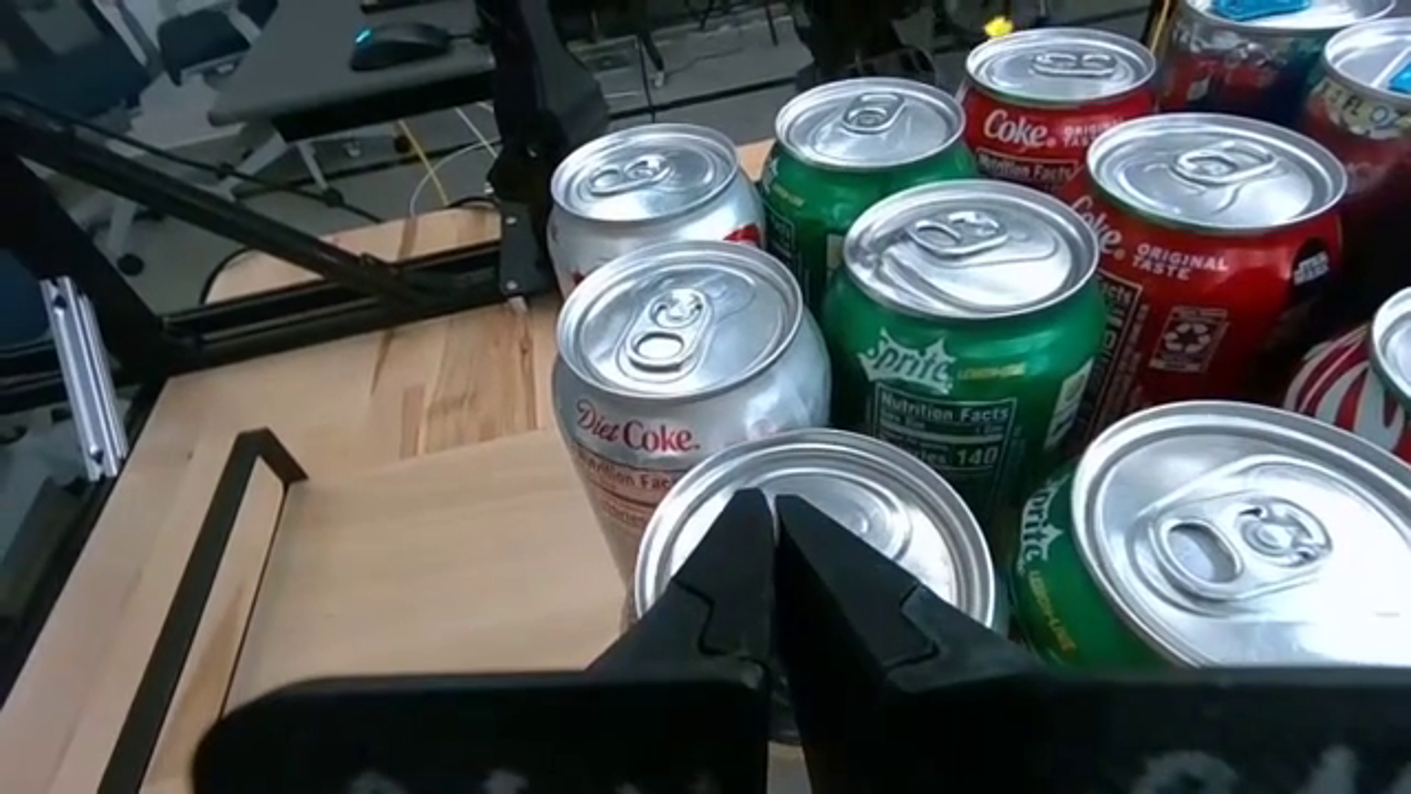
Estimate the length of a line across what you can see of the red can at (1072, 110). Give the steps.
True size ≈ 5.2 cm
Endpoints: (966, 110), (1151, 110)
Size in pixels = 1151 − 966 = 185 px
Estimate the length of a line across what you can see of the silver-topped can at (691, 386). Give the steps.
True size ≈ 6.0 cm
Endpoints: (567, 446), (813, 328)
Size in pixels = √((813 − 567)² + (446 − 328)²) = 273 px
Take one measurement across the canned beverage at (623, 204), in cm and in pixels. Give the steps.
True size ≈ 5.6 cm
Endpoints: (550, 223), (742, 174)
Size in pixels = √((742 − 550)² + (223 − 174)²) = 198 px
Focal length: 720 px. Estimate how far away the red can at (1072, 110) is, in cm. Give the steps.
Depth = focal length × true size / size in pixels = 720 × 5.2 / 185 = 20.2 cm
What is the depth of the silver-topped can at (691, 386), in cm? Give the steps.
Depth = focal length × true size / size in pixels = 720 × 6.0 / 273 = 15.8 cm
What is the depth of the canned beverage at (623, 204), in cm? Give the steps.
Depth = focal length × true size / size in pixels = 720 × 5.6 / 198 = 20.4 cm
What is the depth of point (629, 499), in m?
0.155
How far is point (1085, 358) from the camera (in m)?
0.153
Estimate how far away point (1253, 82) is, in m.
0.199
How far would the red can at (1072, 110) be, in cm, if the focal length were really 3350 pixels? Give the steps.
Depth = focal length × true size / size in pixels = 3350 × 5.2 / 185 = 94.2 cm
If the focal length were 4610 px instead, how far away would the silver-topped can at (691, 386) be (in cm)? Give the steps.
Depth = focal length × true size / size in pixels = 4610 × 6.0 / 273 = 101.3 cm
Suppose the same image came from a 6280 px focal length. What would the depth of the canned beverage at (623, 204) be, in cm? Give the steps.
Depth = focal length × true size / size in pixels = 6280 × 5.6 / 198 = 177.6 cm
